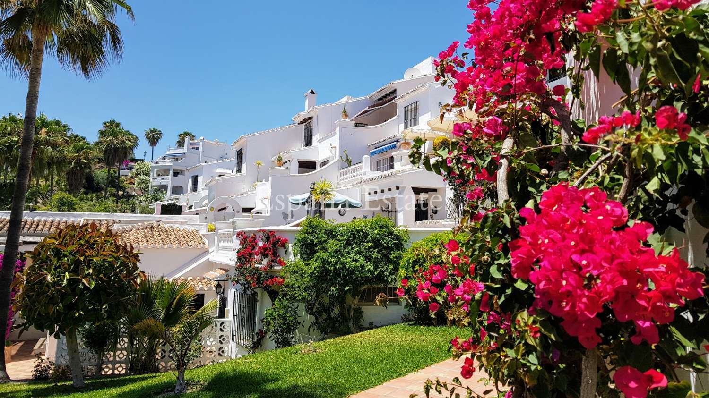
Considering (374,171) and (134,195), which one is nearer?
(374,171)

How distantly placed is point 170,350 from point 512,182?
48.7 ft

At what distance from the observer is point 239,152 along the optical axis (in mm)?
43750

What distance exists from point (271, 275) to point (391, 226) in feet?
14.6

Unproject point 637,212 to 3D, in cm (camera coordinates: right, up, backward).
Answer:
(156, -7, -237)

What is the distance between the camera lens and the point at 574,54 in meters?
2.67

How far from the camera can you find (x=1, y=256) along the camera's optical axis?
18.8m

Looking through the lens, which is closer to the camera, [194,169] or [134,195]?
[194,169]

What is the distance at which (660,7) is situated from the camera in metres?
1.84

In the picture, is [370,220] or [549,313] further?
[370,220]

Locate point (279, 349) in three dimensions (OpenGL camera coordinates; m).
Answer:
(-2.20, -4.44, -12.66)

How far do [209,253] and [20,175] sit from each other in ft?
30.0

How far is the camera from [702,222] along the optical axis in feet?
7.48

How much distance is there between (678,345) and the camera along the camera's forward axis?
1.95 metres

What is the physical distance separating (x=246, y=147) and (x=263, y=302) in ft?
92.0

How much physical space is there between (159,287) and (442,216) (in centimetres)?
1516

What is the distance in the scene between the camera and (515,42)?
3.02m

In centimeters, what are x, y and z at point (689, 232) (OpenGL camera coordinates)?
(237, -24, -305)

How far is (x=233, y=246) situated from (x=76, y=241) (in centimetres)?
742

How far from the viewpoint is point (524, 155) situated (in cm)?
283

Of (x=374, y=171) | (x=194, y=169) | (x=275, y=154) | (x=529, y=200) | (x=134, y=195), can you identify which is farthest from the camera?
(x=134, y=195)

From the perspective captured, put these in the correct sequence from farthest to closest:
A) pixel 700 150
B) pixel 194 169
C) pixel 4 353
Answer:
pixel 194 169 → pixel 4 353 → pixel 700 150

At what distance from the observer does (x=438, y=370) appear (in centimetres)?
878
